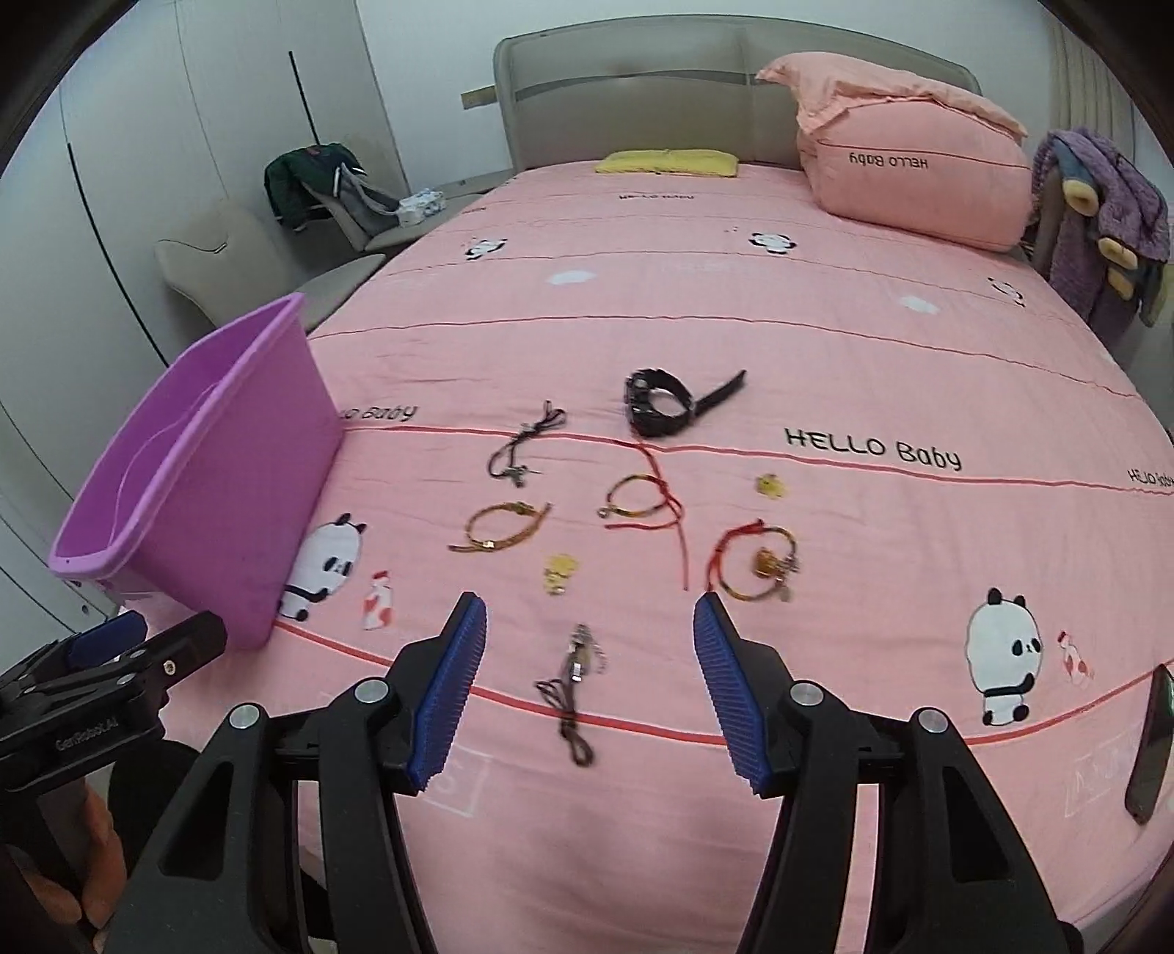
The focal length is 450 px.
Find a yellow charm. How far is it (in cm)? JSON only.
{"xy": [559, 572], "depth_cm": 32.9}
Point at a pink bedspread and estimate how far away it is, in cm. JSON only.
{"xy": [844, 352], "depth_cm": 46.5}
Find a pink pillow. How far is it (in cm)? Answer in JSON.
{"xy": [910, 176], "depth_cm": 61.5}
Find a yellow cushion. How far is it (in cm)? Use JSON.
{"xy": [664, 161], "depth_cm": 116.2}
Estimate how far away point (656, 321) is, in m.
0.550
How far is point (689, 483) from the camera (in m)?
0.371
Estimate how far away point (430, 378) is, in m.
0.528
